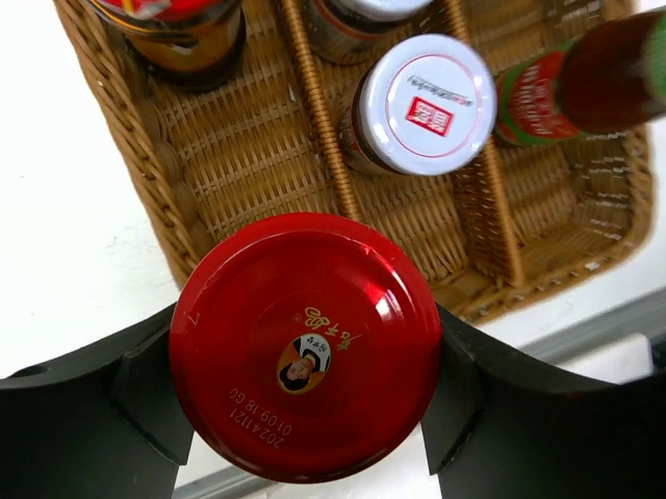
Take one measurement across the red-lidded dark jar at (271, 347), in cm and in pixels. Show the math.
Real size ≈ 6.6 cm
Edge pixels: (170, 347), (439, 347)
Apparent size = 439 - 170 = 269 px
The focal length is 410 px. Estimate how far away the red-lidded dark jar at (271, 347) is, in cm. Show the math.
Distance = focal length · real size / apparent size = 410 · 6.6 / 269 = 10.1 cm
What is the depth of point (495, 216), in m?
0.250
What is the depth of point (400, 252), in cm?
10.3
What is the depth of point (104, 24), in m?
0.195
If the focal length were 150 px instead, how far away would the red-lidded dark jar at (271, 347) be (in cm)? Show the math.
Distance = focal length · real size / apparent size = 150 · 6.6 / 269 = 3.7 cm
